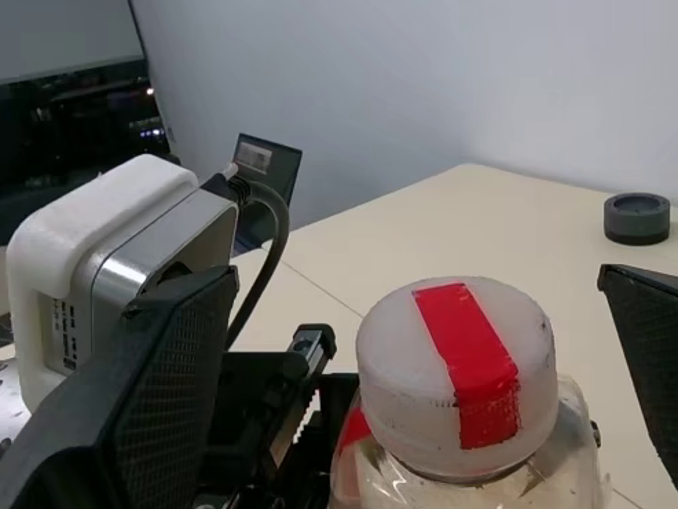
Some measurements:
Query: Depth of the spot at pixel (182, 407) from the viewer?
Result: 7.6 cm
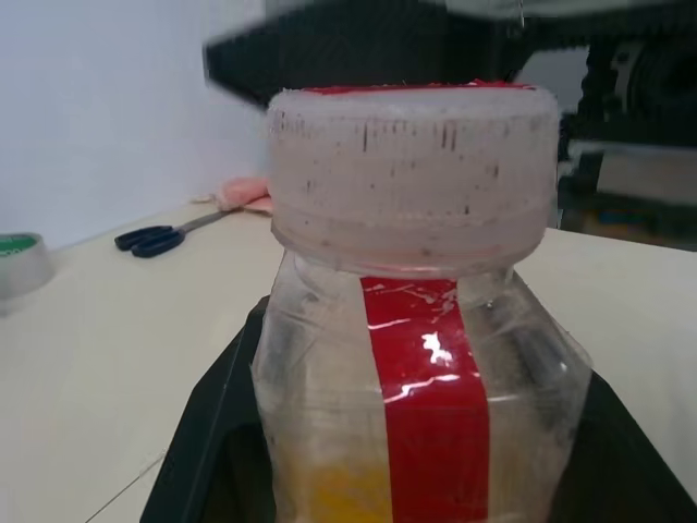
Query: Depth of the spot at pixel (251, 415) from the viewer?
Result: 6.2 cm
